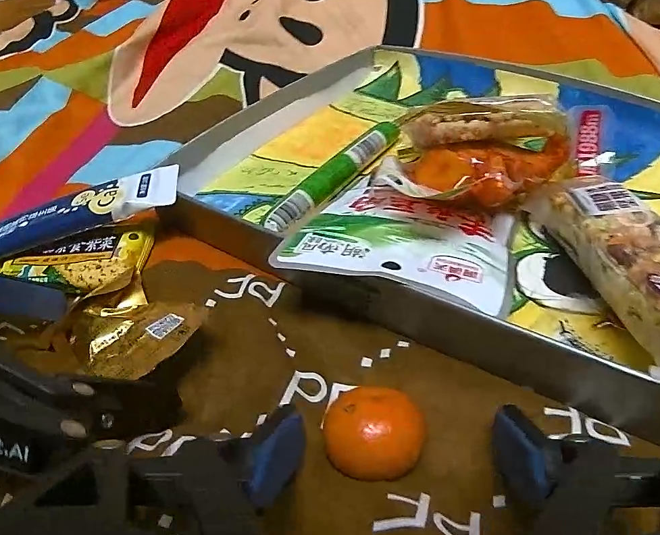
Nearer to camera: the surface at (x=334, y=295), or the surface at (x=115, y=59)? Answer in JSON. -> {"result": "surface at (x=334, y=295)"}
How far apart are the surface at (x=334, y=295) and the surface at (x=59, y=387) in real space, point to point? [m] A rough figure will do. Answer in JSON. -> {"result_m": 0.12}
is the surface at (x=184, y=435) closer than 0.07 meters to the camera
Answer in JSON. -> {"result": false}
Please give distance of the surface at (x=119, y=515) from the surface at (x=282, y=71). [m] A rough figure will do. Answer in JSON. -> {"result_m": 0.42}
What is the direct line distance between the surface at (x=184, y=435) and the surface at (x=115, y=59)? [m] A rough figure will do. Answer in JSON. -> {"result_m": 0.39}
